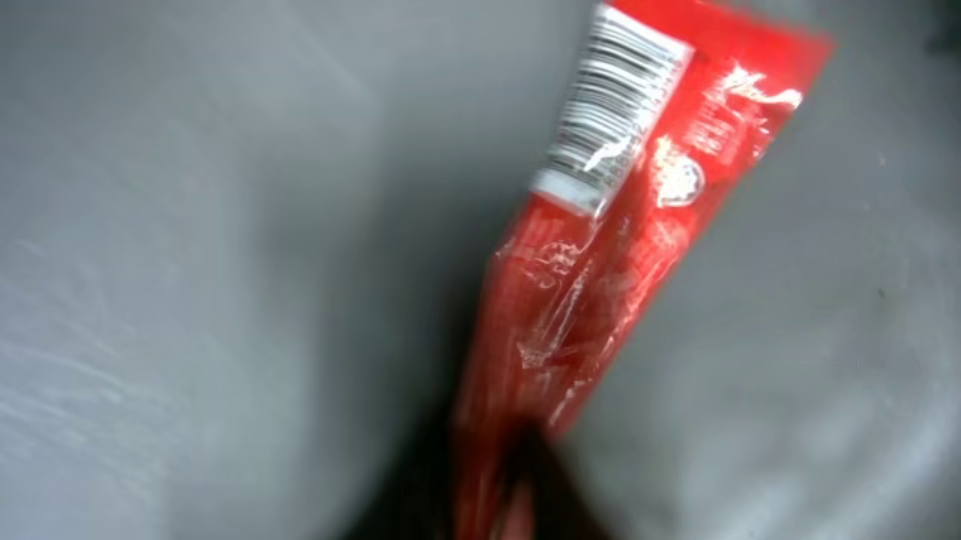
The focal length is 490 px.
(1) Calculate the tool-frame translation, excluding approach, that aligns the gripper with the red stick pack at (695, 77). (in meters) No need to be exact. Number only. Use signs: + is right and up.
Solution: [+0.04, +0.06]
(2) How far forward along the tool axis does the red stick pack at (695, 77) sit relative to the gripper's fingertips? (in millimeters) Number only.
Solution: 28
